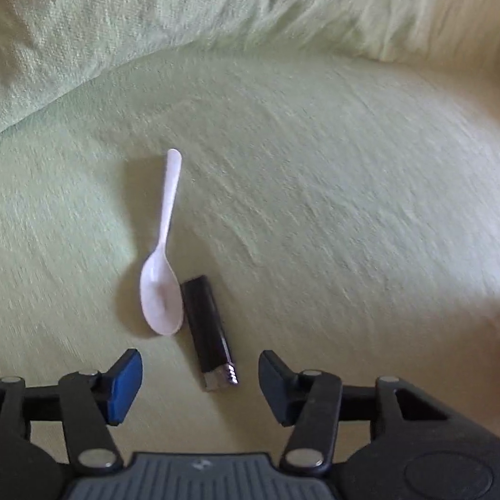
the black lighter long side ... 0.077 metres
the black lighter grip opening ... 0.021 metres
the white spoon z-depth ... 0.246 metres
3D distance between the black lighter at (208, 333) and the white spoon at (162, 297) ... 0.041 metres
